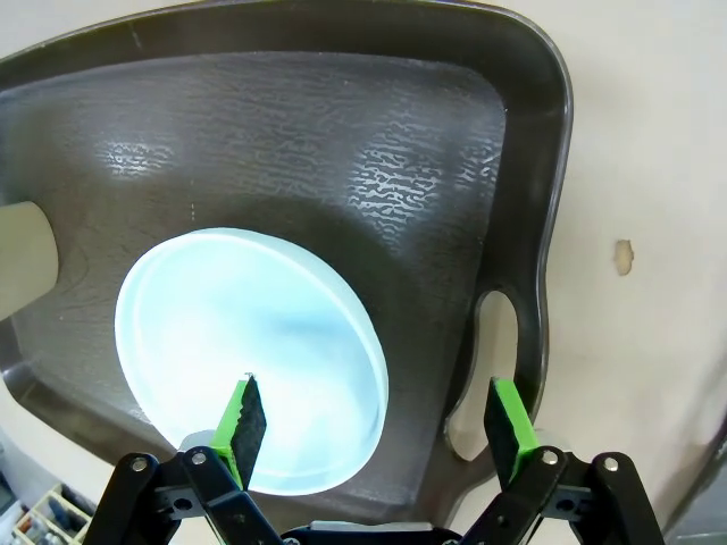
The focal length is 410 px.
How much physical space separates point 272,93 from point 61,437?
0.39 meters

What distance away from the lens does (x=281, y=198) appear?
0.17m

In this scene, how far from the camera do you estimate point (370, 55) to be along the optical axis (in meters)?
0.15

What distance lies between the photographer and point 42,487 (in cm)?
39.7

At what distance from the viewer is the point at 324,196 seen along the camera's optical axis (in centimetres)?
17.1

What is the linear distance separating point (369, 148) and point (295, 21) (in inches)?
2.33

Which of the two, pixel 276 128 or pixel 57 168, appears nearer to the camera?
pixel 276 128

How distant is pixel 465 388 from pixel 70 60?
0.895 ft

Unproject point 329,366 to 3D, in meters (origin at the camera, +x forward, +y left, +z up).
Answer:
(0.162, 0.014, -0.034)

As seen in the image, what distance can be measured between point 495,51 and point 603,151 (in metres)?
0.06

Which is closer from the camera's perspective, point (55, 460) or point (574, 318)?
point (574, 318)

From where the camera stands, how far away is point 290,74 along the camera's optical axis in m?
0.16

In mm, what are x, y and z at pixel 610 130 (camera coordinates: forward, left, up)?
(137, -98, 60)

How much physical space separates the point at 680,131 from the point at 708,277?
0.225 feet

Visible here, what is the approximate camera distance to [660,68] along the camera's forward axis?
0.401 ft

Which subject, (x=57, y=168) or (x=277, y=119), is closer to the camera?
(x=277, y=119)

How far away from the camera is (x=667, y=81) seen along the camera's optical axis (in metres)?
0.12

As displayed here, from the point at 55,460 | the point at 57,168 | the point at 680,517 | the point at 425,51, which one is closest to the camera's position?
the point at 425,51

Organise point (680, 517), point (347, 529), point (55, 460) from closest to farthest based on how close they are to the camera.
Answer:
point (347, 529), point (680, 517), point (55, 460)

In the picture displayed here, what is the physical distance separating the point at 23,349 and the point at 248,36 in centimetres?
33.3

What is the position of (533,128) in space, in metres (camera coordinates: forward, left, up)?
(0.133, -0.060, 0.054)

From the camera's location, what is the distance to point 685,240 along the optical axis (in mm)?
142

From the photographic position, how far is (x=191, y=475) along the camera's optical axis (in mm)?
89
